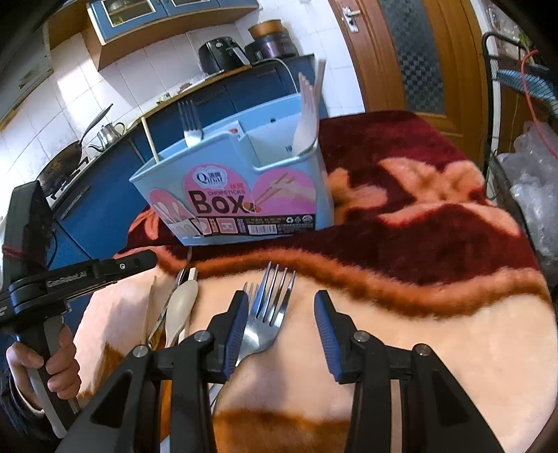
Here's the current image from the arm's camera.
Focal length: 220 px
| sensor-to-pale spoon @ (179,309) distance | 15.9 centimeters |
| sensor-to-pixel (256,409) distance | 9.9 centimeters |
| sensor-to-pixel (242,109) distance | 83.9 centimeters |
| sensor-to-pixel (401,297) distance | 11.6 centimeters |
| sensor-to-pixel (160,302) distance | 19.1 centimeters |
